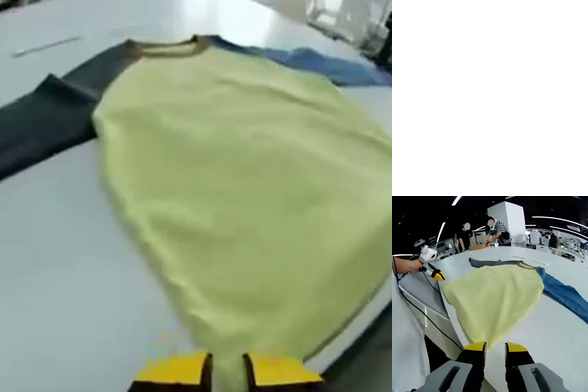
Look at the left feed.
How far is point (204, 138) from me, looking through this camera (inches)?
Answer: 10.2 inches
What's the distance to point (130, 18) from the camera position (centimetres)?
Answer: 54.4 centimetres
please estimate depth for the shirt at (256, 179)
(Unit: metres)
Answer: 0.232 metres
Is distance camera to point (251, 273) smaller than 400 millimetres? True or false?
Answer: True
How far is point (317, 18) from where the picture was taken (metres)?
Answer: 2.808 metres
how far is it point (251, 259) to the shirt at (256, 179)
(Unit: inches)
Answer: 2.9 inches
